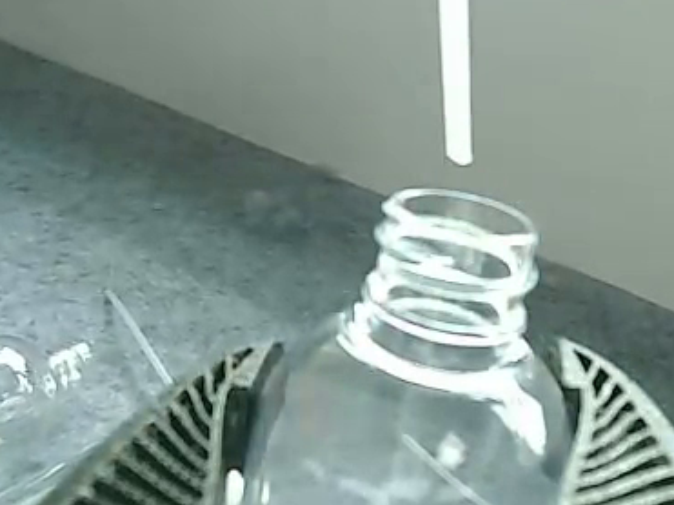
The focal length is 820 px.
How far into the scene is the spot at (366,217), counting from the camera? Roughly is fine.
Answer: Relative to the camera, the spot at (366,217) sits at a depth of 497 mm.
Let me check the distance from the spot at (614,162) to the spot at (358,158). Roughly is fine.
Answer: Between the spot at (614,162) and the spot at (358,158), the distance is 164 mm.
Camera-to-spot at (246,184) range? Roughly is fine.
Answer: The estimated depth of the spot at (246,184) from the camera is 505 mm.
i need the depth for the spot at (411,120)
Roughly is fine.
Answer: Seen from the camera, the spot at (411,120) lies at a depth of 505 mm.
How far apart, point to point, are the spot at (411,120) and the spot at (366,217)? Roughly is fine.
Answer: Measured in 3D, the distance from the spot at (411,120) to the spot at (366,217) is 68 mm.
